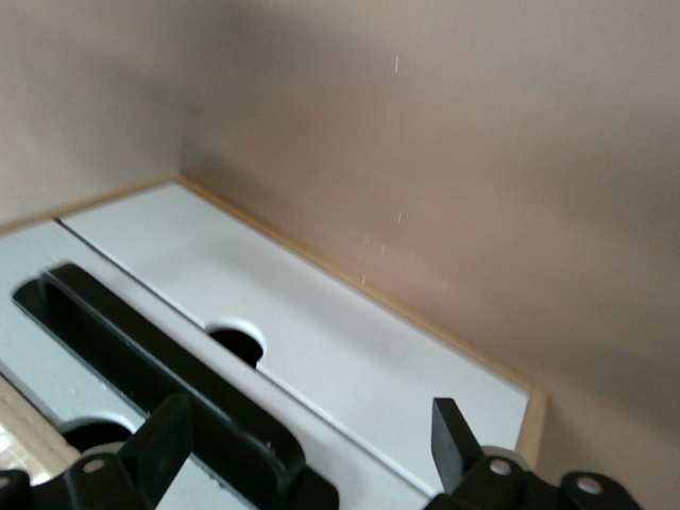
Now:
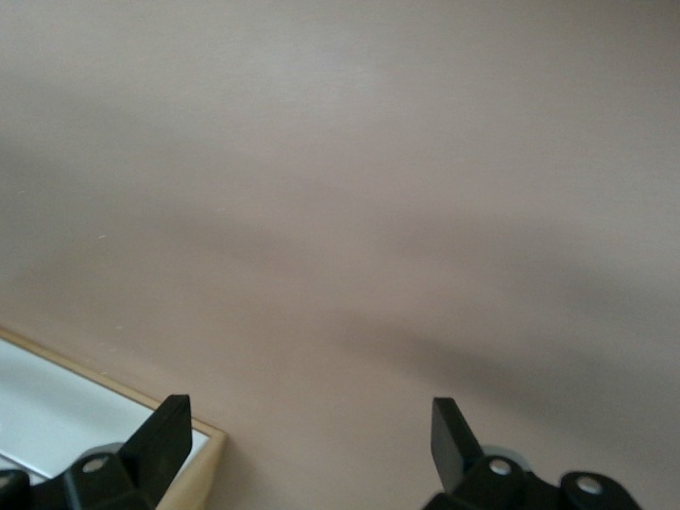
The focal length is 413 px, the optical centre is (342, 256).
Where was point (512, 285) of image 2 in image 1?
out of view
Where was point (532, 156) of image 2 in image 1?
out of view
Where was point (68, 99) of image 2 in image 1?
out of view
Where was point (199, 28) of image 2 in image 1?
out of view
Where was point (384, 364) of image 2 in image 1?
out of view
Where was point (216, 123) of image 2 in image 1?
out of view
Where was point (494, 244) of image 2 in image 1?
out of view
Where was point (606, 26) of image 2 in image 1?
out of view
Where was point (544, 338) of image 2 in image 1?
out of view
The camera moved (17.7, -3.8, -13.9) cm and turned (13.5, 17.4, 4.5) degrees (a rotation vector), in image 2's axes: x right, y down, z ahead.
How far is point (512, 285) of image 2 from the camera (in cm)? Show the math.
Same point in image 1: out of view, so can't triangulate
Depth ≈ 31.2 cm
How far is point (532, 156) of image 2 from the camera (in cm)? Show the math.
Same point in image 1: out of view, so can't triangulate
Depth ≈ 28.9 cm
